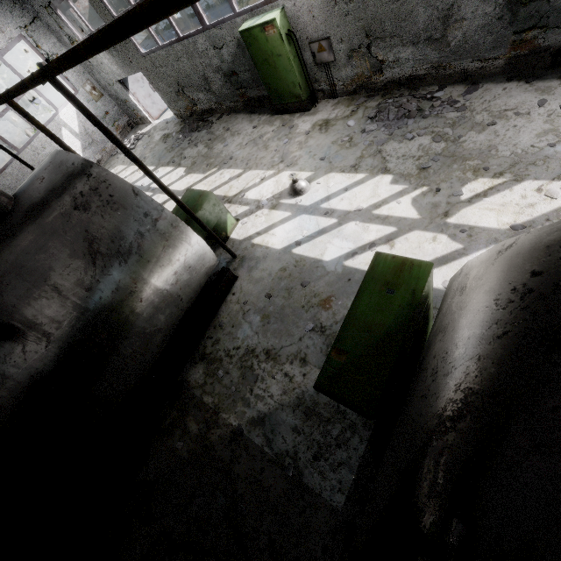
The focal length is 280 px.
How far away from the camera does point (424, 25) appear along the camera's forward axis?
6.10 meters

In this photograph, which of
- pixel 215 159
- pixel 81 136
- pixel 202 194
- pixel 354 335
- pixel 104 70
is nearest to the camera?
pixel 354 335

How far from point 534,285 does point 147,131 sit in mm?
17345

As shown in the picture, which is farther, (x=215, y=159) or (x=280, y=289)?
(x=215, y=159)

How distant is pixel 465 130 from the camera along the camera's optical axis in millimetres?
5926

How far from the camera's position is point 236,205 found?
26.8 feet

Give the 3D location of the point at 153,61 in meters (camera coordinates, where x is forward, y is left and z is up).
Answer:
(10.92, 4.93, 8.52)

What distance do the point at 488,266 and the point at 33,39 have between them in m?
18.8

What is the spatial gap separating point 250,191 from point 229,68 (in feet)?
15.9

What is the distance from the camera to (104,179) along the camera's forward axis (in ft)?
14.2

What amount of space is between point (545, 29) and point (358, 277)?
587cm

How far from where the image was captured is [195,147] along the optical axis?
11195mm

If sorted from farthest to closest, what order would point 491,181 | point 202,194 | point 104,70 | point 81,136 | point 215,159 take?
point 81,136, point 104,70, point 215,159, point 202,194, point 491,181

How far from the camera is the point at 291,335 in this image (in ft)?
17.7

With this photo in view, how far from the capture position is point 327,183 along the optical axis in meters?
6.95

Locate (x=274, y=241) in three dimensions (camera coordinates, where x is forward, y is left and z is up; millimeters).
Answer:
(6789, 138, 944)

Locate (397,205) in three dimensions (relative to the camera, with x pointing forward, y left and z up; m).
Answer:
(5.76, -2.40, 1.54)

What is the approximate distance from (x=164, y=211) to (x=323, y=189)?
3.91 meters

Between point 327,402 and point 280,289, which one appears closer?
point 327,402

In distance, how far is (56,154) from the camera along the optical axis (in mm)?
4566

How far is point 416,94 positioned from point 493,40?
154cm

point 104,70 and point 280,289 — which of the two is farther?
point 104,70

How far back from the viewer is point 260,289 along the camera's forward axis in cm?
626
